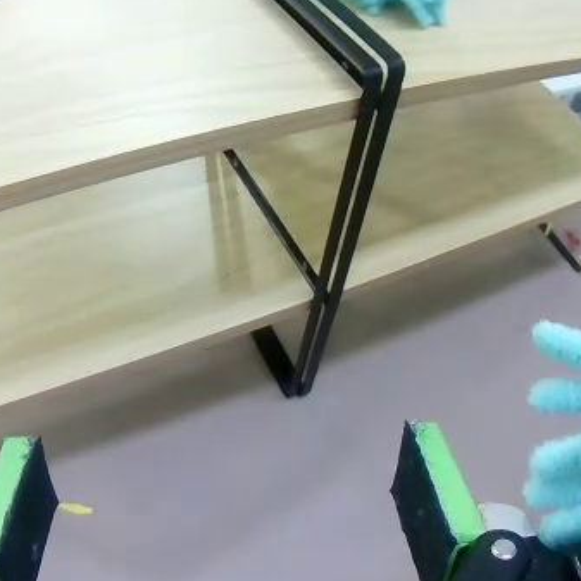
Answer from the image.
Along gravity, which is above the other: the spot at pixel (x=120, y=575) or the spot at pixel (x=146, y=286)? It's the spot at pixel (x=146, y=286).
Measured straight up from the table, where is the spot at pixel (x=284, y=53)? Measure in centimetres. Its height is 33.7 centimeters.
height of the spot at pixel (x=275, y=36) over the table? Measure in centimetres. Its height is 33.6 centimeters.
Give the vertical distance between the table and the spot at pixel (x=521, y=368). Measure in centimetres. It's 0.0 centimeters up.
